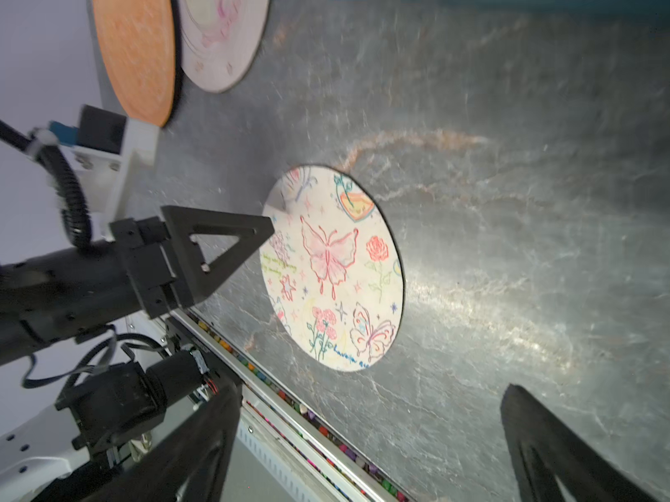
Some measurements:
Tell me how far the end effector's fingertips are from the butterfly coaster @ (332, 272).
a. 287 mm
b. 162 mm
=> b
